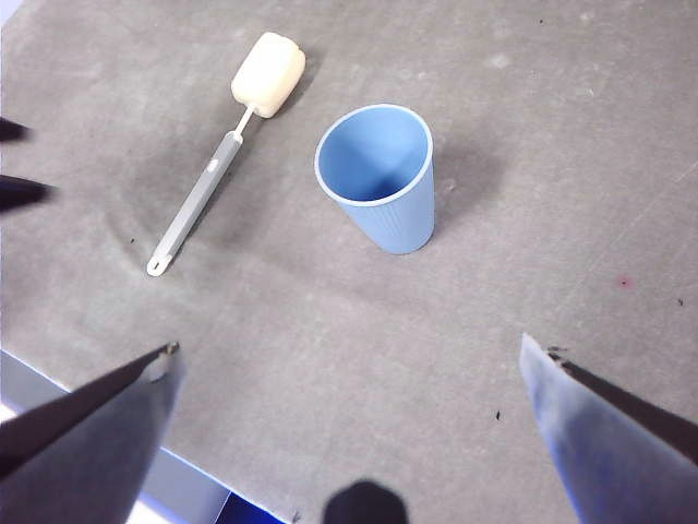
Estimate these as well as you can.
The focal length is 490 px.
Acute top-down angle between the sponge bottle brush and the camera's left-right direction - 52°
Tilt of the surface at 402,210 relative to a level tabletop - 82°
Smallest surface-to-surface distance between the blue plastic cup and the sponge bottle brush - 151 mm
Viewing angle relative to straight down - 29°
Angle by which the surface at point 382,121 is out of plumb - 6°
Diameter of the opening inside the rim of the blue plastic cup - 77 mm
